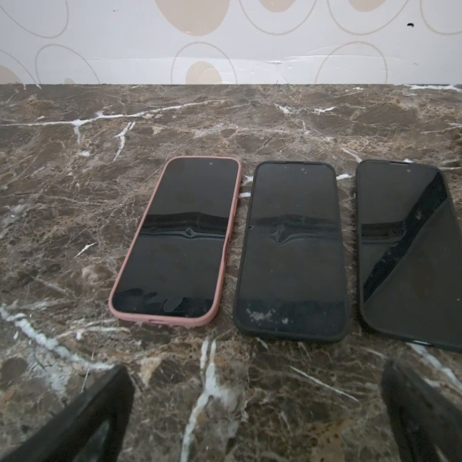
- the pink-cased phone aperture needed: 7.4 cm
- sensor-to-pink-cased phone distance: 19.7 cm
